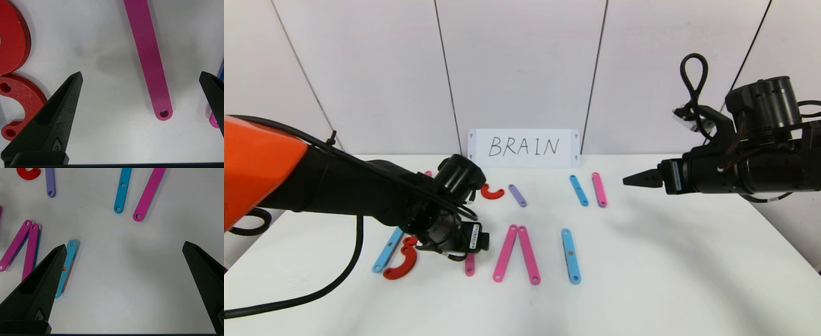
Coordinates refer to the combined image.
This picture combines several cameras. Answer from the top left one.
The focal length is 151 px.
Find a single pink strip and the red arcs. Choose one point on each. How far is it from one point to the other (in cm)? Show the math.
Single pink strip: at (151, 60), depth: about 13.5 cm
Red arcs: at (17, 46), depth: about 12.7 cm
Difference in the image plane: about 11.4 cm
Depth difference = 13.5 - 12.7 = 0.8 cm
Total distance = sqrt(difference in the image plane^2 + depth difference^2) = sqrt(11.4^2 + 0.8^2) = 11.4 cm
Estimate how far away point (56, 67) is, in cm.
14.1
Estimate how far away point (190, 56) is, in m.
0.141
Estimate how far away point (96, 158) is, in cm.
17.6
